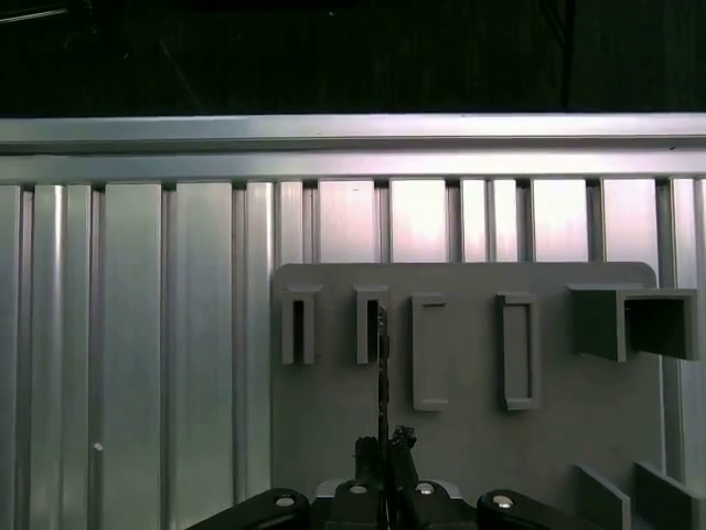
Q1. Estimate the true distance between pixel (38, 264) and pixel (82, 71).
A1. About 103.1 cm

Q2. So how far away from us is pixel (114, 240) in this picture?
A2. About 23.9 cm

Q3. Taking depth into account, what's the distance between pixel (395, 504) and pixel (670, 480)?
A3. About 17.0 cm

